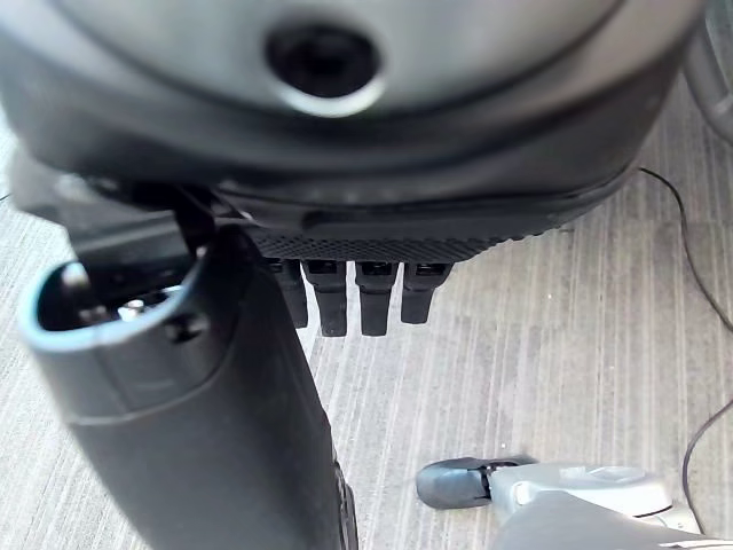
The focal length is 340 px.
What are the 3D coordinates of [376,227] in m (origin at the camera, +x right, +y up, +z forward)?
(0.002, 0.012, 0.070)

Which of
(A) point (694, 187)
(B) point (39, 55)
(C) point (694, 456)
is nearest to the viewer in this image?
(B) point (39, 55)

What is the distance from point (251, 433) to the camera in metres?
0.071

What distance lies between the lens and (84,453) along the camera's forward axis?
0.210 feet

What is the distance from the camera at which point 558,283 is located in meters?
0.634

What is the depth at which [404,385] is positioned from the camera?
602 mm

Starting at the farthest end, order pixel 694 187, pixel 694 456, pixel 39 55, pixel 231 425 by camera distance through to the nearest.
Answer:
pixel 694 187 > pixel 694 456 > pixel 231 425 > pixel 39 55

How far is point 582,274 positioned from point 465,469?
0.404m

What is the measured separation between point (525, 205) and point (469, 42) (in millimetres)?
30

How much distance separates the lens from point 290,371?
0.262 ft

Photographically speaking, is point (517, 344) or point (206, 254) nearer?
point (206, 254)

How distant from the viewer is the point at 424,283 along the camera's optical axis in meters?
0.146

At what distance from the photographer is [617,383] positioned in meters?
0.577

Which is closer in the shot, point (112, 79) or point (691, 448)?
point (112, 79)

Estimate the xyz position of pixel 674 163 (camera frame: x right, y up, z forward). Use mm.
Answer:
(620, 249, 691)

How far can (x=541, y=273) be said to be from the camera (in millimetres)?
642

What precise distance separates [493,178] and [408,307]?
111 millimetres

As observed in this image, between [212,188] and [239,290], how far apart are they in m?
0.018

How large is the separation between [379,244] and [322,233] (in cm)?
2.0

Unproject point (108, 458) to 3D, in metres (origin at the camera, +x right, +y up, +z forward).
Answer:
(-0.047, -0.032, 0.063)

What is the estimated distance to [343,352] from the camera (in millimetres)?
626

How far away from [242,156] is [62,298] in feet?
0.124

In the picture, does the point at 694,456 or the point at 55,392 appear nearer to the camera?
the point at 55,392
